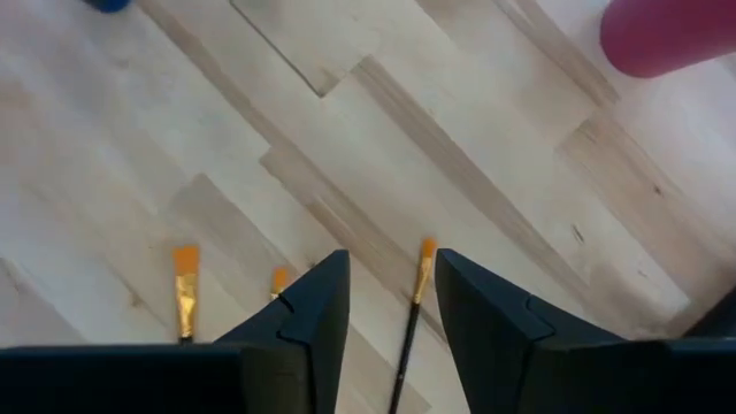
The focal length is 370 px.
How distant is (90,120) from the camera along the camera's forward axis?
0.787ft

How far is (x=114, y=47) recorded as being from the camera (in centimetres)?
23.8

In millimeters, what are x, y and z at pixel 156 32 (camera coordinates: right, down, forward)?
(-135, -110, 238)

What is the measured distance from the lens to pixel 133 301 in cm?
24.4

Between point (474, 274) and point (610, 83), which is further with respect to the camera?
point (610, 83)

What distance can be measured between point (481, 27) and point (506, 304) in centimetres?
21.9

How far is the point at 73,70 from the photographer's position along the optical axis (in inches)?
9.40

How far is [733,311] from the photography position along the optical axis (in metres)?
0.238

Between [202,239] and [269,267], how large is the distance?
47 mm

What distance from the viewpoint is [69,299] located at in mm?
244

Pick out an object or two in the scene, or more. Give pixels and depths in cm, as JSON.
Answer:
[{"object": "black-handled brush", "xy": [416, 292], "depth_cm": 24.1}]

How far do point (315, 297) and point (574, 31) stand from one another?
25.4 centimetres

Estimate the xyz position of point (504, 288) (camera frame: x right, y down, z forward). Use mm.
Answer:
(29, 18, 79)

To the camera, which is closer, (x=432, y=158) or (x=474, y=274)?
(x=474, y=274)

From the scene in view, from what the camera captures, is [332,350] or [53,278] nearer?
[332,350]

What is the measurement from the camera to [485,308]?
0.073m

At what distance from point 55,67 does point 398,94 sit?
222mm

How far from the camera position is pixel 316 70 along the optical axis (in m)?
0.239
